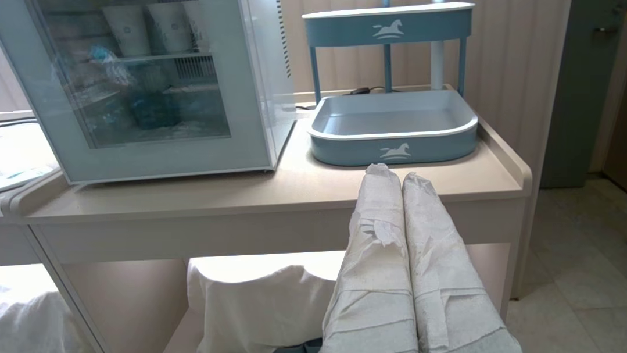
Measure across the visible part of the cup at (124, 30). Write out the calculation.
Physical size ≈ 5.2 cm
Edge pixels: (112, 33), (145, 27)
Size in pixels = √((145 − 112)² + (33 − 27)²) = 34 px
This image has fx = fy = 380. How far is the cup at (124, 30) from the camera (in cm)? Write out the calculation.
Depth = focal length × physical size / size in pixels = 380 × 5.2 / 34 = 58.1 cm
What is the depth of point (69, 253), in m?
0.659
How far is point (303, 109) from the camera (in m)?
1.069
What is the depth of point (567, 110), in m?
2.187
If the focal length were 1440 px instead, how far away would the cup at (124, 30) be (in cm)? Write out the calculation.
Depth = focal length × physical size / size in pixels = 1440 × 5.2 / 34 = 220.2 cm
